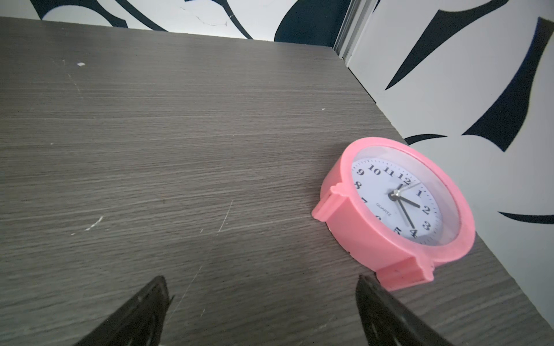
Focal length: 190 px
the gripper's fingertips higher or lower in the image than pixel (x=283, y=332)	higher
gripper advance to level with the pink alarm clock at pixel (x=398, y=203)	6.7 cm
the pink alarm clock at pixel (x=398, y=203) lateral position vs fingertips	right 10.4 cm
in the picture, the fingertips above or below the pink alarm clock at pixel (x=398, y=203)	below
